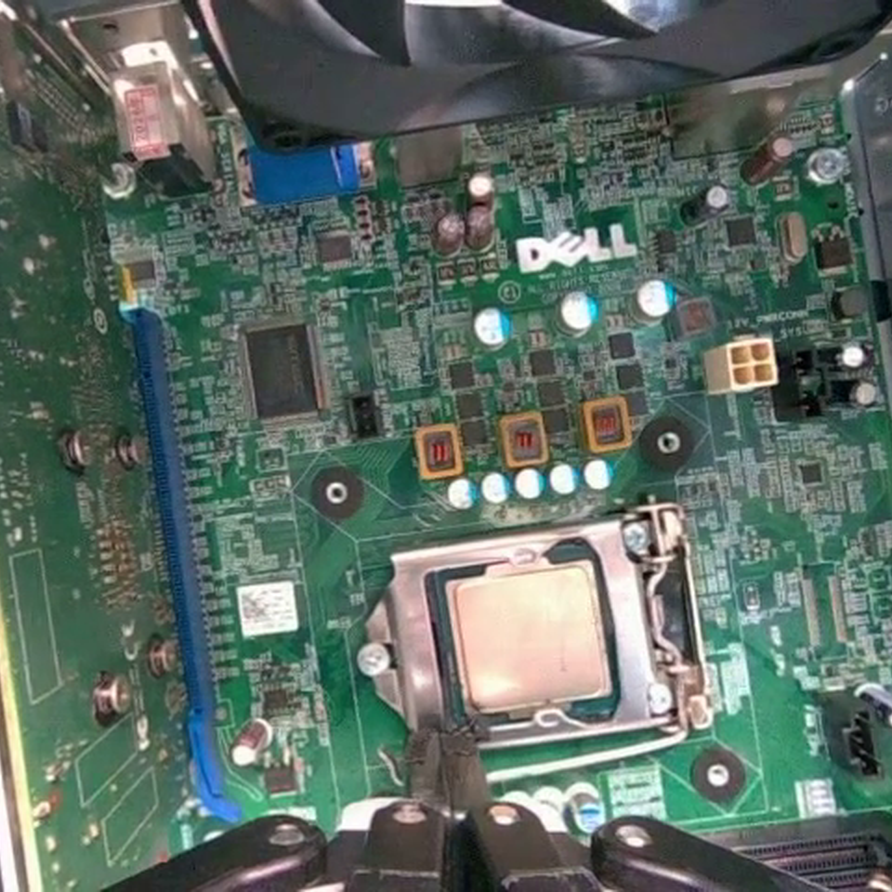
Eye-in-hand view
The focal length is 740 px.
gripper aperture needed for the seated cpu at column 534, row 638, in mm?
32

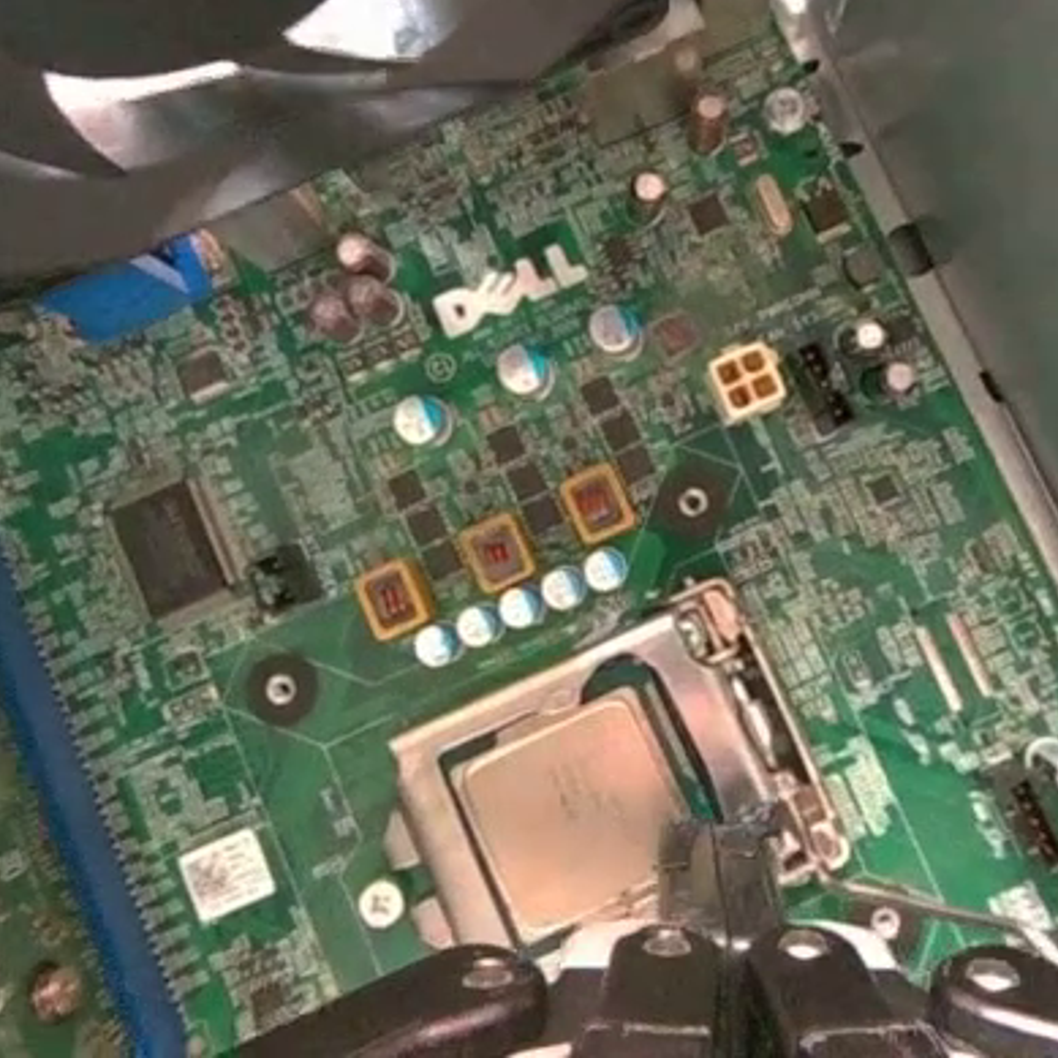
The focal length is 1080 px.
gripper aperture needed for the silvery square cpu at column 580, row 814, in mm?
33

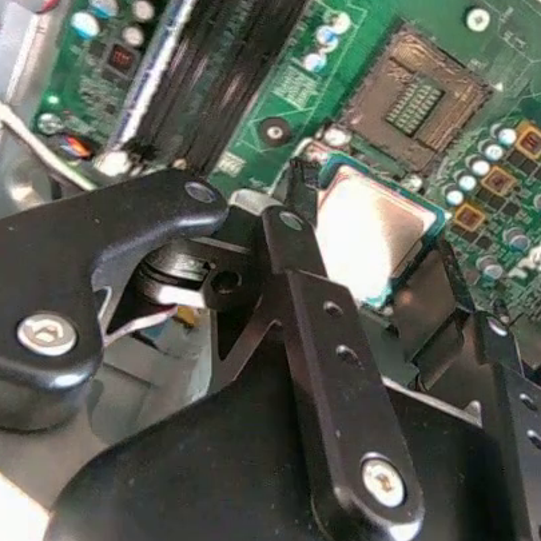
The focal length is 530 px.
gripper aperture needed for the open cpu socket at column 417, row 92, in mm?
40

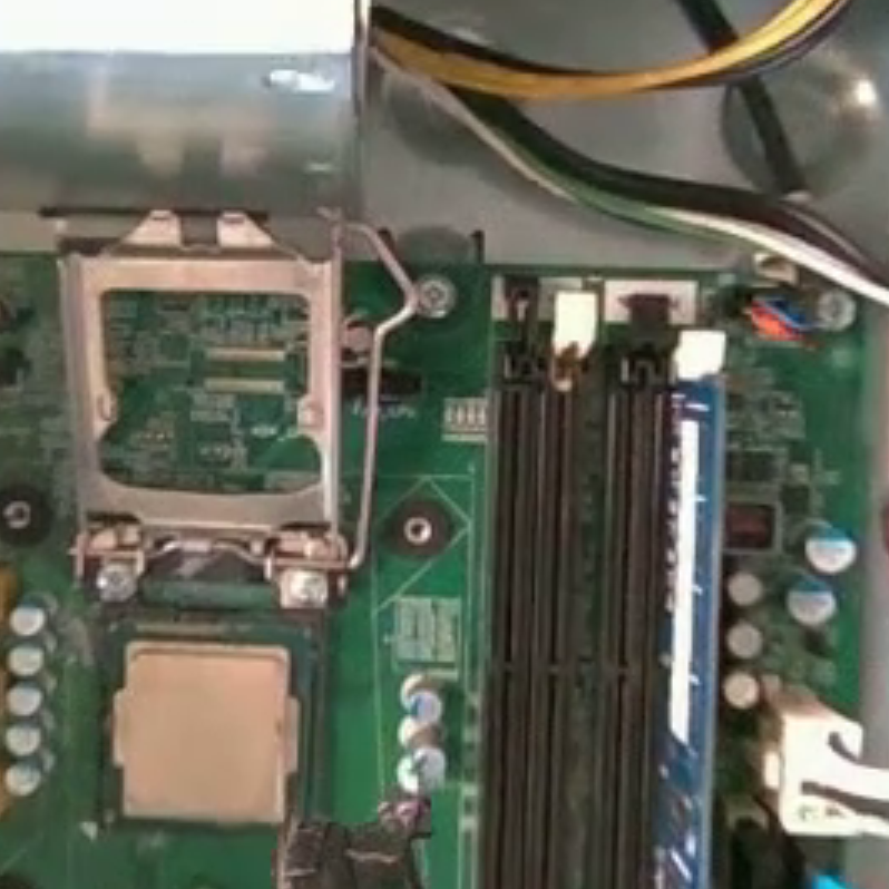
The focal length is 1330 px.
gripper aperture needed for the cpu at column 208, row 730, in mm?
34

